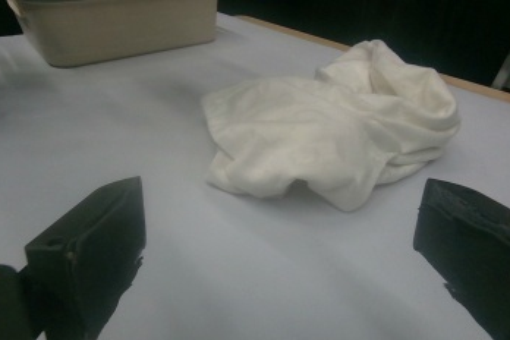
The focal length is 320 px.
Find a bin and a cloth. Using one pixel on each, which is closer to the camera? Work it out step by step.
Bin: at (119, 28), depth ~ 39.7 cm
Cloth: at (333, 138), depth ~ 19.5 cm
Compare the depths: 19.5 < 39.7
Closer to the camera: cloth
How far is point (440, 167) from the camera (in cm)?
25.6
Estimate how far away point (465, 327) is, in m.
0.153
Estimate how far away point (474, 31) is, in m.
1.324
